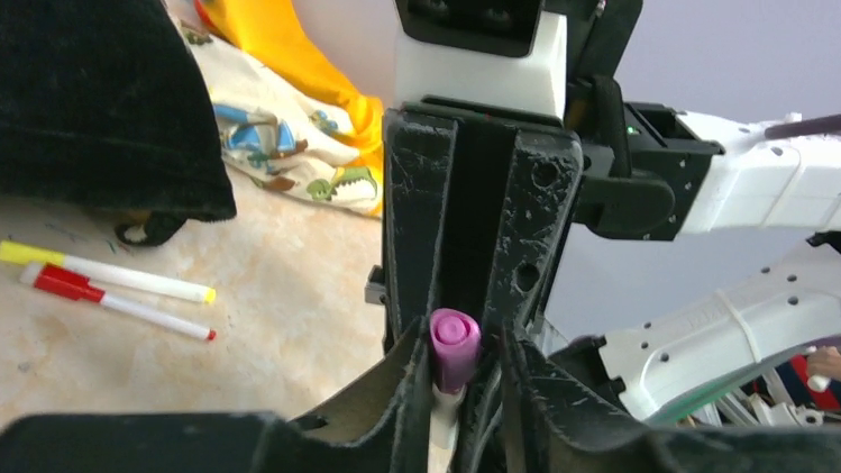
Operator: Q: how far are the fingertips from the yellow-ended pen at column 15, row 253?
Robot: Around 0.298 m.
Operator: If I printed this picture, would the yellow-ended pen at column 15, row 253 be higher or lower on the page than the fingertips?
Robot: Higher.
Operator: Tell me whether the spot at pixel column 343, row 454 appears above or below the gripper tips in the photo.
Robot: Below.
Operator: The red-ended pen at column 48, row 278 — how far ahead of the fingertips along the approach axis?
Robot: Around 0.097 m.
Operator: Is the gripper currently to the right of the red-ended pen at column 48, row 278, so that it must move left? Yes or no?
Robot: Yes.
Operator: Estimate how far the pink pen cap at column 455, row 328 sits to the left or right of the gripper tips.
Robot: Left: 0.004 m.
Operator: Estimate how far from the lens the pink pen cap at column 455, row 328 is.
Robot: Around 0.131 m.
